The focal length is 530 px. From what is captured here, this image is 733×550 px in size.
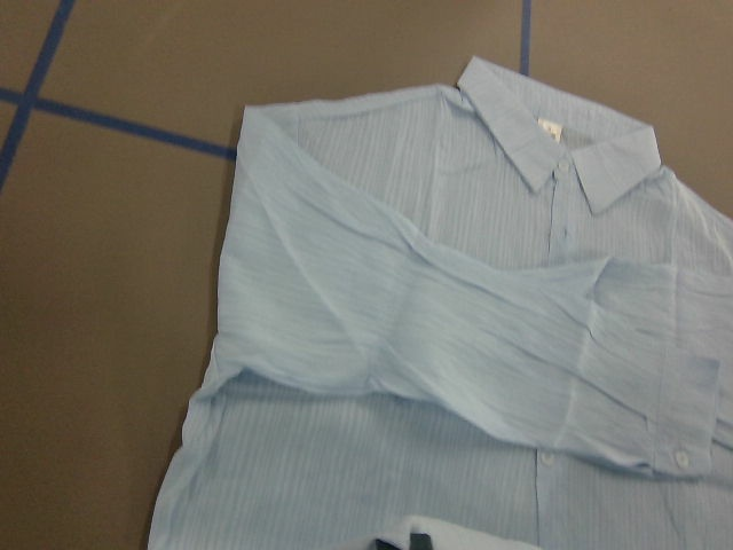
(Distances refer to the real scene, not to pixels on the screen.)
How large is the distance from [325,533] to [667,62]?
596 mm

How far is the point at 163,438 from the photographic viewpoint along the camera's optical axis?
349mm

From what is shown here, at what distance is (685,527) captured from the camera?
43.2 cm

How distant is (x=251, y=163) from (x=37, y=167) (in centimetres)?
14.9

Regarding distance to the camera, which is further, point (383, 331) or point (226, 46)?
point (226, 46)

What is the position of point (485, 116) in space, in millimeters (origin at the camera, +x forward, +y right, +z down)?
(494, 109, -150)

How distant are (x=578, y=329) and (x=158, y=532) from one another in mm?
352

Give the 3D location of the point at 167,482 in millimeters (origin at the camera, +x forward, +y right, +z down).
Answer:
(340, -127, 131)

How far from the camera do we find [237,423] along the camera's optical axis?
362mm

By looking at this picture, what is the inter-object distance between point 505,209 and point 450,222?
2.27 inches

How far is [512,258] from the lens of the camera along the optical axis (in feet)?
1.490

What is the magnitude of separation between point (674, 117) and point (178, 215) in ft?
1.696

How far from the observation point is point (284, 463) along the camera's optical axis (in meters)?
0.362

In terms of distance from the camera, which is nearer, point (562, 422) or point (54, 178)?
point (54, 178)

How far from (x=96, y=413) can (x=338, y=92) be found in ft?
1.029

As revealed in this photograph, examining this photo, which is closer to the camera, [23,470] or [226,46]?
[23,470]

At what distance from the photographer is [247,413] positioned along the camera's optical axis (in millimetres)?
365

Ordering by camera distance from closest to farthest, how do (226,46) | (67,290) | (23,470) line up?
1. (23,470)
2. (67,290)
3. (226,46)

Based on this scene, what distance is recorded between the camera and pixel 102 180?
1.267ft

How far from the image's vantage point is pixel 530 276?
454 millimetres

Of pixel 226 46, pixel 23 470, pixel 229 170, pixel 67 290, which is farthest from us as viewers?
pixel 226 46

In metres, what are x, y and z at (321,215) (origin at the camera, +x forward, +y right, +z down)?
(0.420, -0.036, -0.049)

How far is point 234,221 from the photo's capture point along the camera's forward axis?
39.7cm
